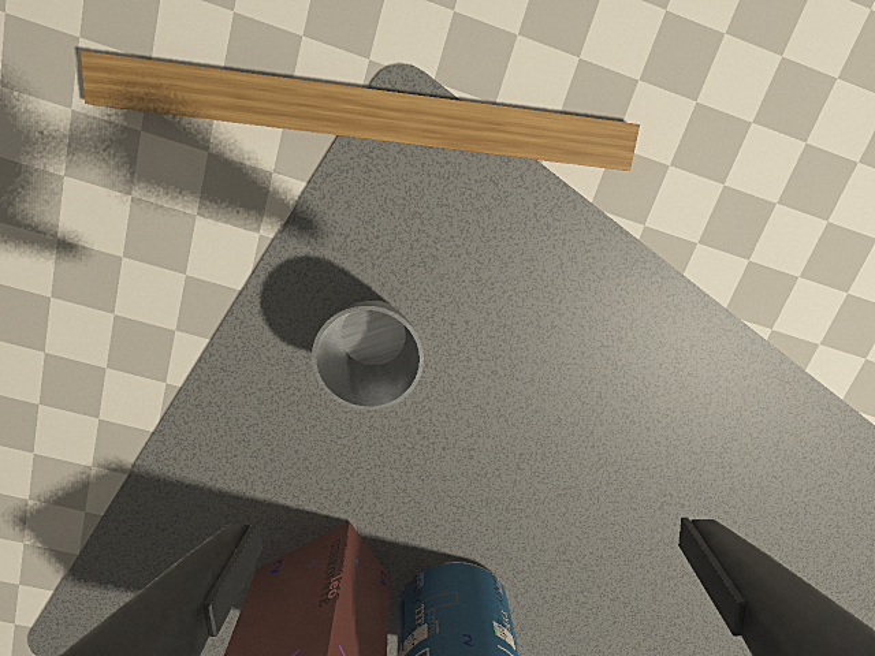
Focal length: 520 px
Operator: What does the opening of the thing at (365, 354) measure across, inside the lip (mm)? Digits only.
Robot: 44
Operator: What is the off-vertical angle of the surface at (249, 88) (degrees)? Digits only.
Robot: 90
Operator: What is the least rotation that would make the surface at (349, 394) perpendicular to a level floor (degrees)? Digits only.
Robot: 8
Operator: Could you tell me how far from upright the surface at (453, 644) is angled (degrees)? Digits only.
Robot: 0
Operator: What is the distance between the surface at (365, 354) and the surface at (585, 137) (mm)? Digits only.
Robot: 145
